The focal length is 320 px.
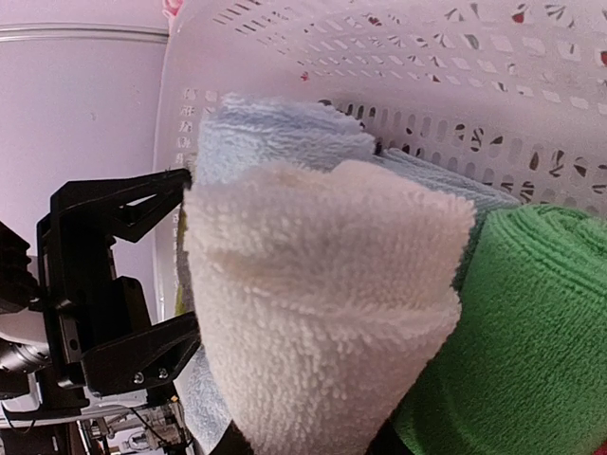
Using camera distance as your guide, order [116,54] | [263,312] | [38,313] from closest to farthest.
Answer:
1. [263,312]
2. [38,313]
3. [116,54]

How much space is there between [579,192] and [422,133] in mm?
84

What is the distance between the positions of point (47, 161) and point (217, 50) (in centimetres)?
64.9

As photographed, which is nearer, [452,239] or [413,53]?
[452,239]

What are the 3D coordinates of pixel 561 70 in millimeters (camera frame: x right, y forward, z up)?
(80, 70, 48)

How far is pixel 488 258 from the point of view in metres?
0.074

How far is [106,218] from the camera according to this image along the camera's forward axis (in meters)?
0.171

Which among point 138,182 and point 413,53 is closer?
point 413,53

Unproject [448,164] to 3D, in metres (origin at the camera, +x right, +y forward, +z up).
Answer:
(0.069, 0.144, 0.029)

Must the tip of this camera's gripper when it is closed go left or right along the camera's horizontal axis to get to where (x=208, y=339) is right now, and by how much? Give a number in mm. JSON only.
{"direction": "left", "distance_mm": 19}

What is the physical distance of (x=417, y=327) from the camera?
4.9 centimetres

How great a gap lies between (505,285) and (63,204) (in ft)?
0.672

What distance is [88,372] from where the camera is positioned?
4.59 inches

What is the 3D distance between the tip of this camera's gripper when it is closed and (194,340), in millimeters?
82

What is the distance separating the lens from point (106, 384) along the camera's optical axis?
0.117 m

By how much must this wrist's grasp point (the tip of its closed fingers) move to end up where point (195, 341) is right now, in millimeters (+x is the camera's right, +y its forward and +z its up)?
(-57, 59, -7)

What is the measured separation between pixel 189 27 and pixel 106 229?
0.133 m

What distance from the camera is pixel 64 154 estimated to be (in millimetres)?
573

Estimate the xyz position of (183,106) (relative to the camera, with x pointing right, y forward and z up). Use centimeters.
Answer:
(-7.6, 18.3, 7.4)

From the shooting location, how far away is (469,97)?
0.121 m

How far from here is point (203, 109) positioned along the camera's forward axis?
188 mm

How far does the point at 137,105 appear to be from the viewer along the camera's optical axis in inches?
25.25

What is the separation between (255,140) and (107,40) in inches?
29.27

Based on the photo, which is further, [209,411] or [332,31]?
[209,411]

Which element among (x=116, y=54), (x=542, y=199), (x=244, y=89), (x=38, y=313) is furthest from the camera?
(x=116, y=54)

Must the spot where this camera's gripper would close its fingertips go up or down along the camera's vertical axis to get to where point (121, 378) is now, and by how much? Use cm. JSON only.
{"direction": "down", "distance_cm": 1.9}

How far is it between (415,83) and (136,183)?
15.5 centimetres
